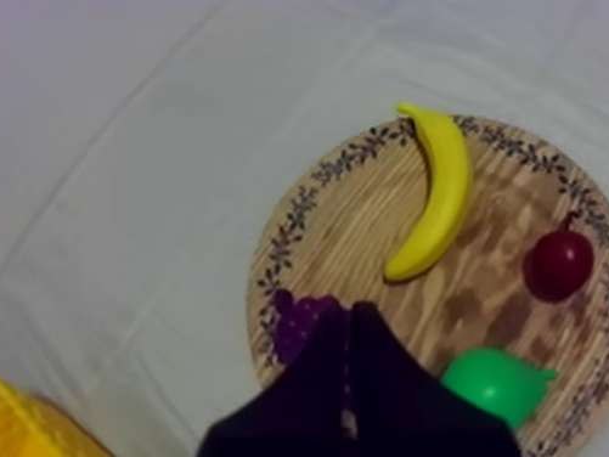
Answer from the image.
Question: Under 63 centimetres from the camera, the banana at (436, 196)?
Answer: yes

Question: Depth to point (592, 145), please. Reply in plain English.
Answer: The photo places point (592, 145) at a depth of 37.3 centimetres.

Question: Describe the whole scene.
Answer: A round plate with a wood-grain look and a dark leafy border sits on a pale, creased cloth. On it are a yellow banana, a dark red round fruit with a stem, a green rounded item and a purple bunch of grapes partly hidden by the dark gripper. Part of something bright yellow shows in the lower left corner.

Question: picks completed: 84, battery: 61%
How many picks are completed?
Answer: 84 picks

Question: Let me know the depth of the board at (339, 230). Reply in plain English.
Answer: The distance from the camera to the board at (339, 230) is 40.5 centimetres.

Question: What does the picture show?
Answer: A robot's gripper is above a round, wood-patterned plate holding several toy-like fruits on a pale cloth.

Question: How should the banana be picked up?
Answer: Grip it across its middle.

